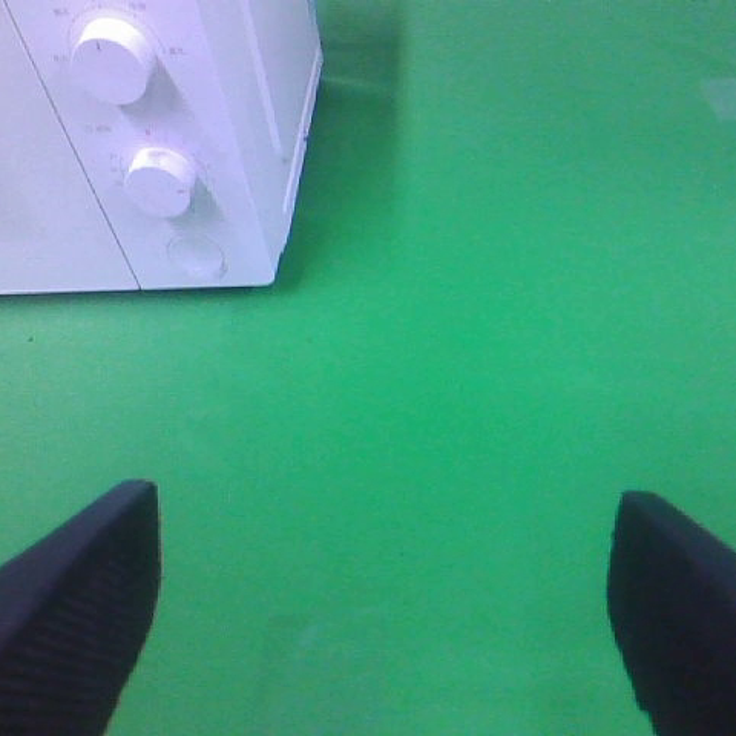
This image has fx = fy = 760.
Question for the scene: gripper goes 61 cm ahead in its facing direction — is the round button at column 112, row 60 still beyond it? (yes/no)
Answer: no
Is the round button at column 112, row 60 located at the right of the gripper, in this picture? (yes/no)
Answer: no
